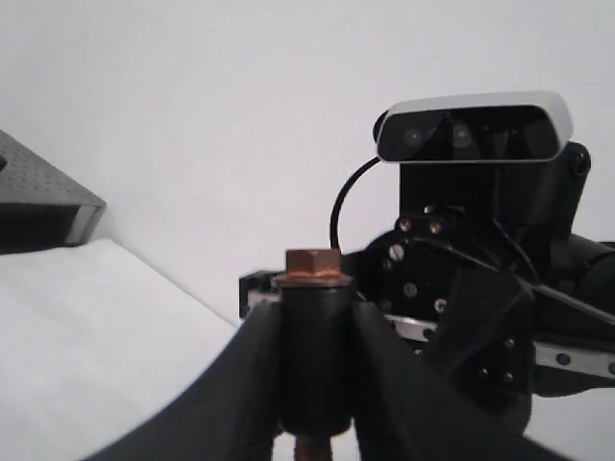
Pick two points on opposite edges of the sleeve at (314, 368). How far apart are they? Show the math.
Physical size ≈ 4.0 cm
Endpoints: (314, 250), (314, 436)
Size in the image = 436 - 250 = 186 px
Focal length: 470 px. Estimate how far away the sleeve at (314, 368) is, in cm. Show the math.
Distance from the camera = focal length · physical size / size in the image = 470 · 4.0 / 186 = 10.1 cm
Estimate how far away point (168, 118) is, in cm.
81.4
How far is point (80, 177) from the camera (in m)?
0.86
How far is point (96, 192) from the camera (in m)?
0.86
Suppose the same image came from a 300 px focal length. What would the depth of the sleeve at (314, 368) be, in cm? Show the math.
Distance from the camera = focal length · physical size / size in the image = 300 · 4.0 / 186 = 6.5 cm
